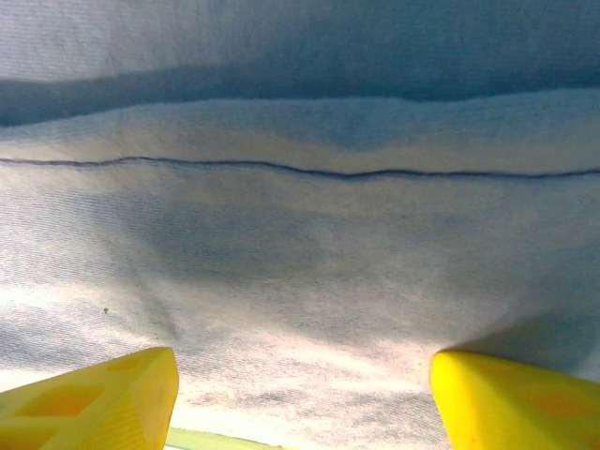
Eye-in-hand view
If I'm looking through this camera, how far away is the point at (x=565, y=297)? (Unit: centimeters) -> 7.0 cm
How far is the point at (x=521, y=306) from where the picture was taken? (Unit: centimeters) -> 7.3 cm
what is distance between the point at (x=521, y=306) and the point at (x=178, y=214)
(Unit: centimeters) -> 7.3 cm
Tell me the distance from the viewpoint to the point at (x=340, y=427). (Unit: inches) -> 4.5 in
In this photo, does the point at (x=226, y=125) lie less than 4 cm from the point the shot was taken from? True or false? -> False
